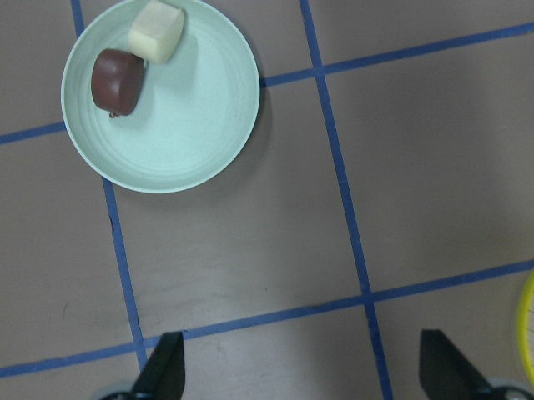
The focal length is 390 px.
To aim straight at the pale green plate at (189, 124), how far up or down in the tool frame should the gripper travel? -> Go 11 centimeters up.
The pale green plate: left or right of the hand? -> Should be left.
Along the approach direction, how far must the gripper still advance to reach the pale green plate? -> 26 centimeters.
